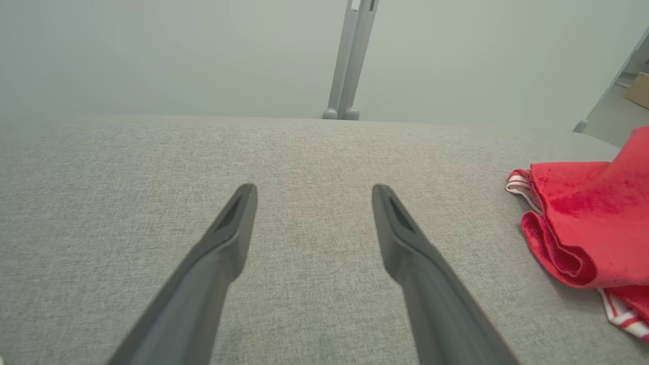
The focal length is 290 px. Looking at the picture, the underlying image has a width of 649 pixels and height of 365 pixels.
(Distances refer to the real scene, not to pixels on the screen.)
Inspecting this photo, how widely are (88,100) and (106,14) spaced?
0.582ft

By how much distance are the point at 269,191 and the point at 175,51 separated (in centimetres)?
48.1

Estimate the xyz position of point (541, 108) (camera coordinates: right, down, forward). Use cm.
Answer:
(70.5, -24.1, 95.4)

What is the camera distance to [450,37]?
2.307 feet

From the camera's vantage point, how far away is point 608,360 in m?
0.172

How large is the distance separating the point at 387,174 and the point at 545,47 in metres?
0.844

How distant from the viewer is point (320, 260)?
18.8 cm

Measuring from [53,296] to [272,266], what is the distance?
4.63 inches

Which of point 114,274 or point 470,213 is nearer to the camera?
point 114,274

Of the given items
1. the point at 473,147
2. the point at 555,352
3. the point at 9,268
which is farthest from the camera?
the point at 473,147

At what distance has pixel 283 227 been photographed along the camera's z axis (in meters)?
0.204

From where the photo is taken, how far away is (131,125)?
29.3cm

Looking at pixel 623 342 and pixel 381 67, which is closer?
pixel 623 342

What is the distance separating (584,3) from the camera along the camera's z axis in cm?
74.7

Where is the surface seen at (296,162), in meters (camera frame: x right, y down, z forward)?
(-0.026, -0.020, 0.273)

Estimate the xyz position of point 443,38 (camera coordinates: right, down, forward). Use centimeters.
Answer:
(28.8, -35.0, 70.0)

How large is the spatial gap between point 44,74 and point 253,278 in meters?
0.644

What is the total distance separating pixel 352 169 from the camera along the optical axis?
278 mm

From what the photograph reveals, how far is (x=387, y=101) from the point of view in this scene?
0.771 metres

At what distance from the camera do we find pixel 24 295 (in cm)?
13.6

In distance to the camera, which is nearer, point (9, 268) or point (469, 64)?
point (9, 268)

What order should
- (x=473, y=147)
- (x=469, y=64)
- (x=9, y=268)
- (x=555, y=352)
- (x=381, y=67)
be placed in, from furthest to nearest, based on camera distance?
(x=469, y=64)
(x=381, y=67)
(x=473, y=147)
(x=555, y=352)
(x=9, y=268)

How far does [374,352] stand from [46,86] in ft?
2.370
